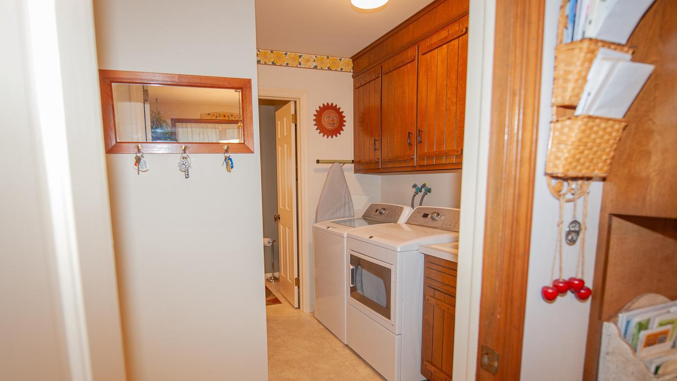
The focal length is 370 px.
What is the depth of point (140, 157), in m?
1.603
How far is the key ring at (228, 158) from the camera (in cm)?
174.3
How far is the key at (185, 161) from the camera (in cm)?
169.0
